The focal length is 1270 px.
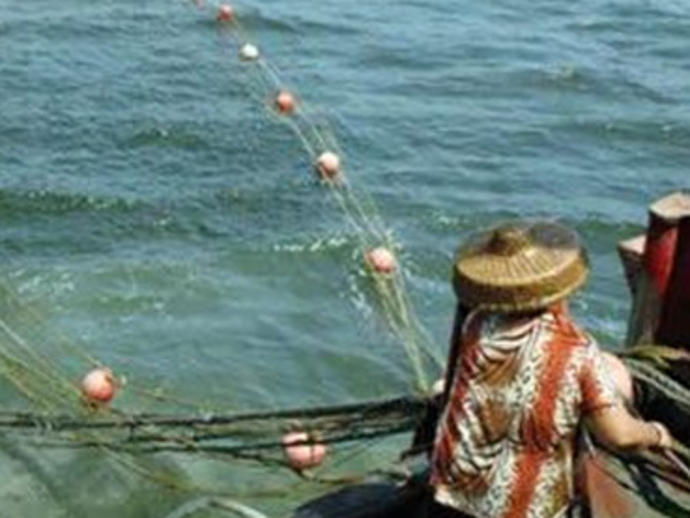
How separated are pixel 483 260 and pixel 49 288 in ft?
27.4

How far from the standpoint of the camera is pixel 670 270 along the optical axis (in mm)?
6704

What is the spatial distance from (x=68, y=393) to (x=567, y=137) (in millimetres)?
9451

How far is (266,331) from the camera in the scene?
11449 mm

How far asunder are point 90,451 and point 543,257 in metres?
5.74

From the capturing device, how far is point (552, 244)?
4077 millimetres

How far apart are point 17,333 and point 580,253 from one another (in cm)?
774

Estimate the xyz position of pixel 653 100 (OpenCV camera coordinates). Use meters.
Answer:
(4.31, -2.24, 18.51)

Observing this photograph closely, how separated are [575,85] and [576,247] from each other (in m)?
15.6

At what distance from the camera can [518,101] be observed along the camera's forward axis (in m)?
18.5

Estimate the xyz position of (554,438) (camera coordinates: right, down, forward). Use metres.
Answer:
(0.65, 0.57, 4.13)

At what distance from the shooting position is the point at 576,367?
13.3 ft

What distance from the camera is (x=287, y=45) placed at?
20.5 metres

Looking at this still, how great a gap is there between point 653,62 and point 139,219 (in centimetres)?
1017

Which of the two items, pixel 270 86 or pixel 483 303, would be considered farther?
pixel 270 86

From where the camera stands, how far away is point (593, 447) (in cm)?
542

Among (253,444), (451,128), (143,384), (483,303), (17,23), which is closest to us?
(483,303)

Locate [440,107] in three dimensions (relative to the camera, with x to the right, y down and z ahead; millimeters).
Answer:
(1317, -2128, 18082)

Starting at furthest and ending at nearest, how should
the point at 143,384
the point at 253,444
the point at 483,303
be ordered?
1. the point at 143,384
2. the point at 253,444
3. the point at 483,303

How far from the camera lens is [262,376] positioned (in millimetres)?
10747

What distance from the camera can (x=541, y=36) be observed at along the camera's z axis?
21.9m

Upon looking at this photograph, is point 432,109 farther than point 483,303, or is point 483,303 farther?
point 432,109
